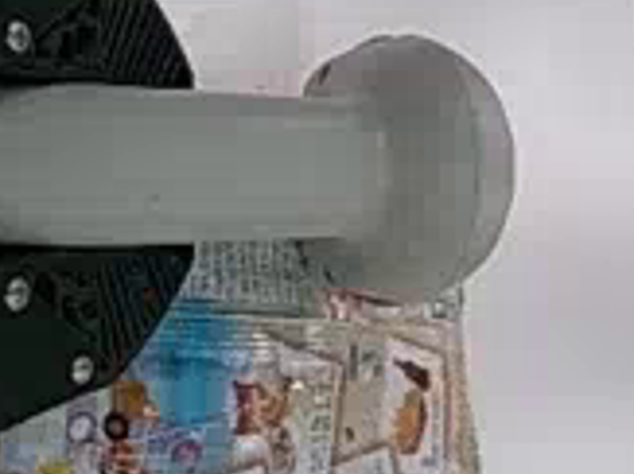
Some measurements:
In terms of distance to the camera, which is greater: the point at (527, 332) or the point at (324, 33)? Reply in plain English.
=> The point at (527, 332), I'd say.
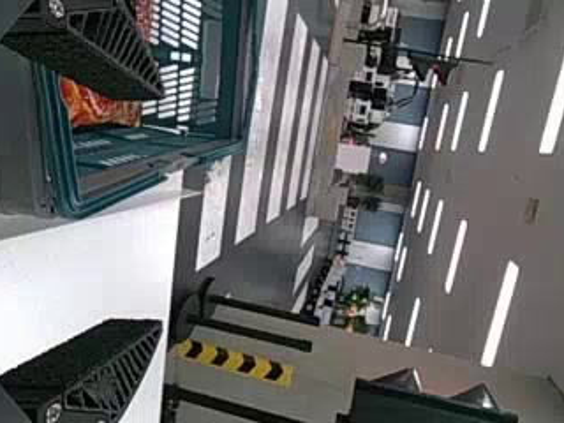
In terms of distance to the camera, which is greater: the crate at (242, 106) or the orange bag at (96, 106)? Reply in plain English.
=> The crate, I'd say.
